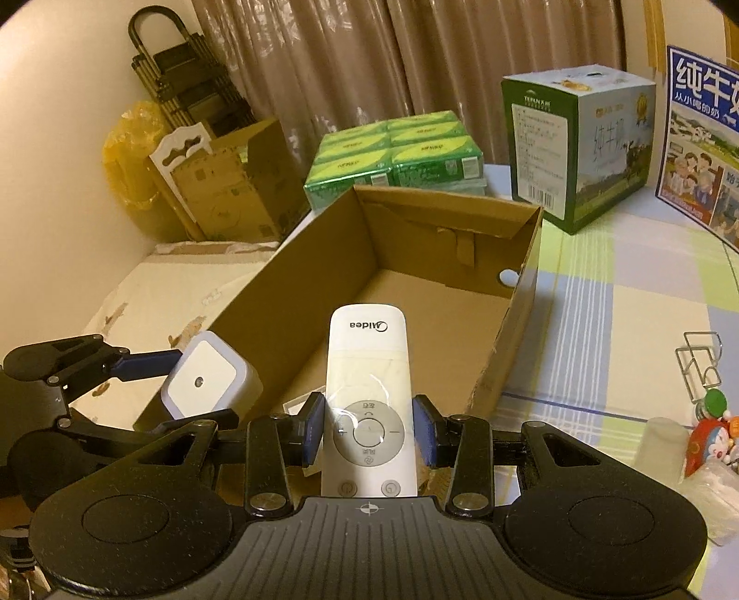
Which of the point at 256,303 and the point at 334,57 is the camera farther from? the point at 334,57
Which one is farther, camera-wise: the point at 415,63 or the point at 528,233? the point at 415,63
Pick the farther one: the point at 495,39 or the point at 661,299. the point at 495,39
